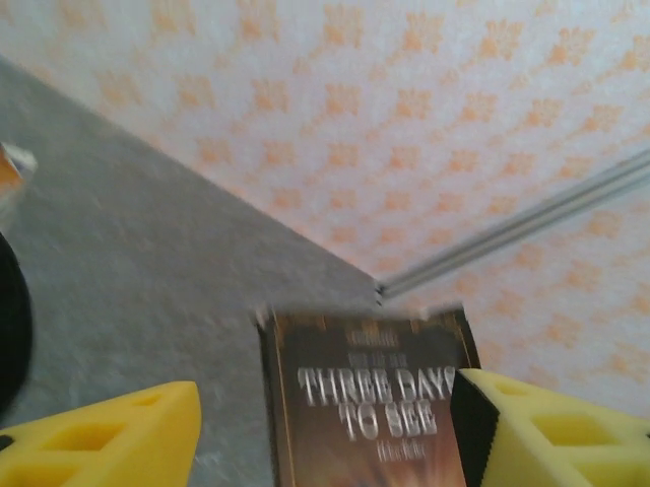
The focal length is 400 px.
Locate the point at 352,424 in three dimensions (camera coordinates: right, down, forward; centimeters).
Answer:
(1.7, 9.5, 21.0)

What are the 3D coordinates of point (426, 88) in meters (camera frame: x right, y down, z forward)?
(0.138, -0.203, 0.517)

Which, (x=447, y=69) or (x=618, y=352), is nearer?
(x=447, y=69)

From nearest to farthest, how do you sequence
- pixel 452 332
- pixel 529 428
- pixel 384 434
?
pixel 529 428 < pixel 384 434 < pixel 452 332

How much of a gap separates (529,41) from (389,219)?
0.34 metres

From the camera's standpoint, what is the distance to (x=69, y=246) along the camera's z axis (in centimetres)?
39.8

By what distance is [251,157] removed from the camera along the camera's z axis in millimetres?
592

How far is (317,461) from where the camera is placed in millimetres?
192

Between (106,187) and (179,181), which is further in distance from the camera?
(179,181)

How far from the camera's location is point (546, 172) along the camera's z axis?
64.5 centimetres

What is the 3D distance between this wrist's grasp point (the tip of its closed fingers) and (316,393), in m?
0.13

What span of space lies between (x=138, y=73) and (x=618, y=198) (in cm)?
73.3

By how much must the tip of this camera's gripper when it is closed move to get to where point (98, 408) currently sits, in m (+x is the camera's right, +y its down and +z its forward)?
(-0.044, -0.003, -0.018)

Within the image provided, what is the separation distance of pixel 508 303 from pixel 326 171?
0.40m

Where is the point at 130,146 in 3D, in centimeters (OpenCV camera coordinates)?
(-24.5, -12.7, 51.4)

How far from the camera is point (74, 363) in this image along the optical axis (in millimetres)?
354

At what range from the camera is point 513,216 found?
727 mm

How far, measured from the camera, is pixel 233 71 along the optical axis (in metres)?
0.48

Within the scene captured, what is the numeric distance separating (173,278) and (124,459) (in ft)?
1.43

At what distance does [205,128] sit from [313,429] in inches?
17.92

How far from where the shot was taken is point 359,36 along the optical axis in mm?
459

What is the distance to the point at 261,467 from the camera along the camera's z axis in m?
0.45

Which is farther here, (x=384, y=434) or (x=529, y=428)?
(x=384, y=434)

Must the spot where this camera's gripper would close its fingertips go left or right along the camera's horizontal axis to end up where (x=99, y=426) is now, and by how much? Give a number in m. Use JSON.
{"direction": "left", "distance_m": 0.041}

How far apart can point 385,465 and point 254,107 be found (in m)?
0.45

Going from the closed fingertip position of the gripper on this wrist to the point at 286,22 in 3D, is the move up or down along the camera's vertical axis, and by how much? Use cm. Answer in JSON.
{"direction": "up", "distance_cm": 28.2}

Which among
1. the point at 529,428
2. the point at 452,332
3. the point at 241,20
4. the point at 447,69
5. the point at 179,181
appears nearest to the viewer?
the point at 529,428
